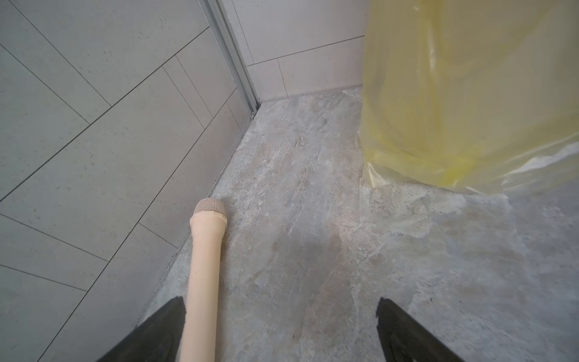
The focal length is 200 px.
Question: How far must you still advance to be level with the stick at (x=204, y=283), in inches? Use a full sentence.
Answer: The stick at (x=204, y=283) lies ahead of the gripper tips, along the gripper axis, by 4.0 in.

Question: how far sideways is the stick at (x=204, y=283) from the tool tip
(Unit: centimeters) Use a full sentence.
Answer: With respect to the gripper tips, the lateral displacement of the stick at (x=204, y=283) is 8.4 cm to the left.

